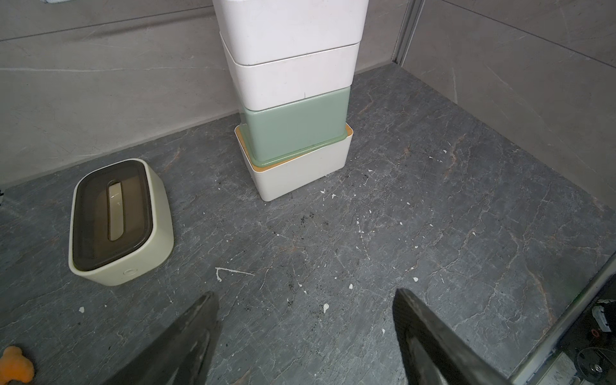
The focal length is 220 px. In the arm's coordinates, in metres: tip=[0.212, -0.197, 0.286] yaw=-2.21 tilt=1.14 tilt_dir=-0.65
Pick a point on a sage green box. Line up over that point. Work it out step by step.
Sage green box: at (287, 130)
Where the gripper would land: (305, 349)
Gap right in the picture ≈ -0.029 m
Gap up in the picture ≈ 0.261 m
Picture right, in the arm's axes = (cos(yaw), sin(yaw)) = (cos(-2.21), sin(-2.21)) = (-0.597, -0.803)
Picture up, in the arm's axes = (-sin(yaw), cos(yaw)) = (0.803, -0.597)
Move = gap right × picture right + gap up × picture up = -0.029 × (-0.597, -0.803) + 0.261 × (0.803, -0.597) = (0.227, -0.133) m
Target = tip + move = (0.212, -0.197) + (0.227, -0.133) = (0.439, -0.330) m
Distance to move = √(0.227² + (-0.133)²) = 0.263 m
Lined up before moving (within 0.02 m)? 0.263 ≥ 0.02, so no
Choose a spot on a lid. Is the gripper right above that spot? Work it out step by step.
Lid: at (112, 218)
Where the gripper would land: (305, 349)
Gap right in the picture ≈ -0.315 m
Gap up in the picture ≈ 0.159 m
Picture right, in the arm's axes = (cos(yaw), sin(yaw)) = (cos(-2.21), sin(-2.21)) = (-0.597, -0.803)
Picture up, in the arm's axes = (-sin(yaw), cos(yaw)) = (0.803, -0.597)
Move = gap right × picture right + gap up × picture up = -0.315 × (-0.597, -0.803) + 0.159 × (0.803, -0.597) = (0.316, 0.158) m
Target = tip + move = (0.212, -0.197) + (0.316, 0.158) = (0.528, -0.039) m
Distance to move = √(0.316² + 0.158²) = 0.353 m
Lined up (within 0.02 m)? 0.353 ≥ 0.02, so no
